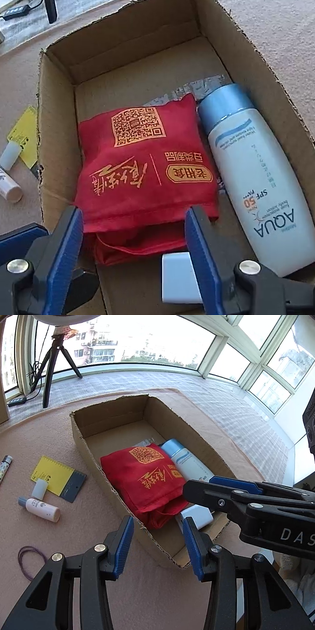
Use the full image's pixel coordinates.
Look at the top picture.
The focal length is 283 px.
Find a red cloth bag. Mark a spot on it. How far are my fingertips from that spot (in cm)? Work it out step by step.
Where the fingertips would meet: pixel (135, 218), depth ≈ 12.9 cm
Red cloth bag: pixel (145, 171), depth ≈ 18.1 cm
Ahead = object depth - fingertip depth = 18.1 - 12.9 = 5.2 cm
Right of the fingertips ≈ 0.7 cm
Down from the fingertips ≈ -1.7 cm
Total distance = sqrt(ahead^2 + right^2 + down^2) = sqrt(5.2^2 + 0.7^2 + (-1.7)^2) = 5.5 cm
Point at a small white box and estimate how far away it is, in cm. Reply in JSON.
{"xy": [177, 276], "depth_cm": 16.1}
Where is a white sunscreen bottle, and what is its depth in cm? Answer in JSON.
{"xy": [260, 189], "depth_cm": 16.2}
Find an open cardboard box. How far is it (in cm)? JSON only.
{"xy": [132, 38], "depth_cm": 27.3}
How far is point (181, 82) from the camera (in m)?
0.26
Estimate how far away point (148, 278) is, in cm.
19.2
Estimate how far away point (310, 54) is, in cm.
22.9
